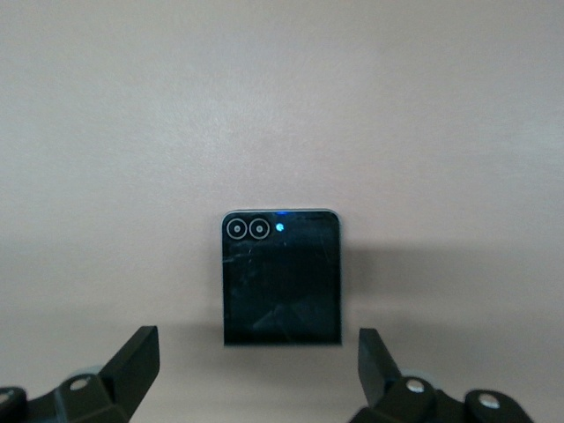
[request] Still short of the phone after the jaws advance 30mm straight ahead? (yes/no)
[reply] Yes
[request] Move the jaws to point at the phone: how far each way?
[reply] 9mm right and 29mm up, then it's aligned.
